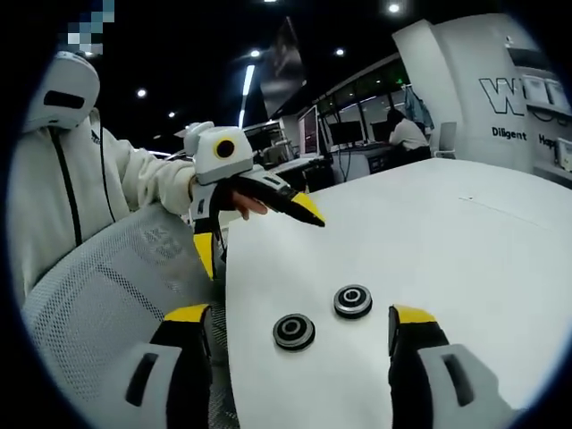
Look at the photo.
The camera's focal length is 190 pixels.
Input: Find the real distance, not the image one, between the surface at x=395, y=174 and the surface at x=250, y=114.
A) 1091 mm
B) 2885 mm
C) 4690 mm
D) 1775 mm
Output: C) 4690 mm
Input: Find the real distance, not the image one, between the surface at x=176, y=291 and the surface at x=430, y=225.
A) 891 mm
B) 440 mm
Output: B) 440 mm
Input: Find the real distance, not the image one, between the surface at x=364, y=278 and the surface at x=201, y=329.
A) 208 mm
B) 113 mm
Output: A) 208 mm
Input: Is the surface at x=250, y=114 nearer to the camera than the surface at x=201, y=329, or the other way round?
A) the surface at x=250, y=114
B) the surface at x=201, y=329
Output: B) the surface at x=201, y=329
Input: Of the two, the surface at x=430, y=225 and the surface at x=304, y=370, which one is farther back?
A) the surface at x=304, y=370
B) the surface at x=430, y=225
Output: B) the surface at x=430, y=225
